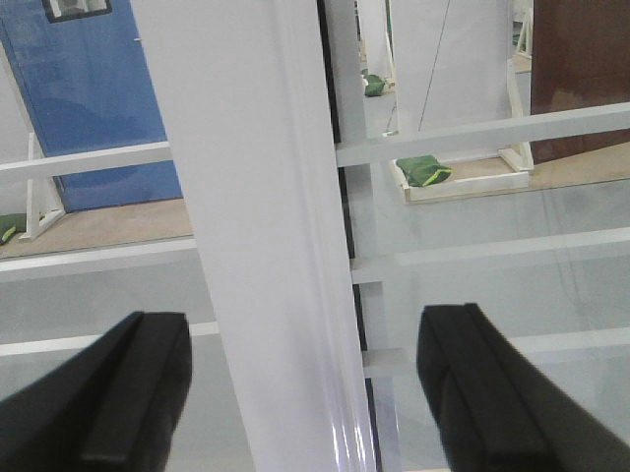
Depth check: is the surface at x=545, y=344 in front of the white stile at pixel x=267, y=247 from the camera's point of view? nope
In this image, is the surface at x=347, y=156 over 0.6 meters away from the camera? nope
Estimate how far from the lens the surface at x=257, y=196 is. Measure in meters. 0.248 meters
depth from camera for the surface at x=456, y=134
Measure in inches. 10.2 inches
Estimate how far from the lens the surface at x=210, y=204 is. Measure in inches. 9.9 inches
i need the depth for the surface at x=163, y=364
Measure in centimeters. 9.3 centimeters
